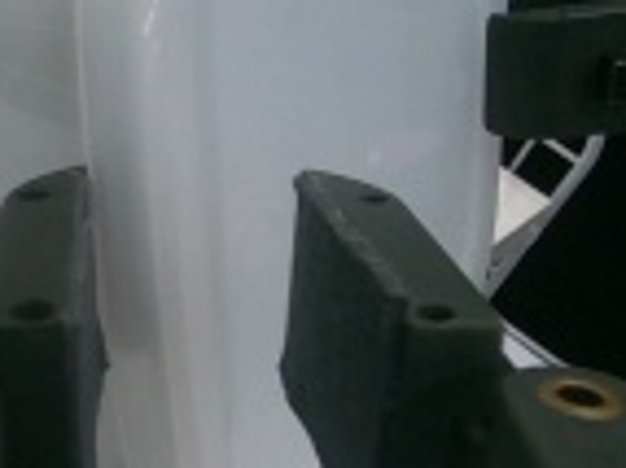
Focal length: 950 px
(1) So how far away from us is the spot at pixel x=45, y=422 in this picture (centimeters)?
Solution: 7.8
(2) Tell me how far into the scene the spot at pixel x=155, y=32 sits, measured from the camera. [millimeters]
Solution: 115
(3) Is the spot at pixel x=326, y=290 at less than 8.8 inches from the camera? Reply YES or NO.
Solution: YES
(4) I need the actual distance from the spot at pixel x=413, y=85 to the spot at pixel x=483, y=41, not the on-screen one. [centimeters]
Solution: 2.1
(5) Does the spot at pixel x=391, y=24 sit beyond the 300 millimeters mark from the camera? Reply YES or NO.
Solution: NO
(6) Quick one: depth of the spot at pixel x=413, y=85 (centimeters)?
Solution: 19.3
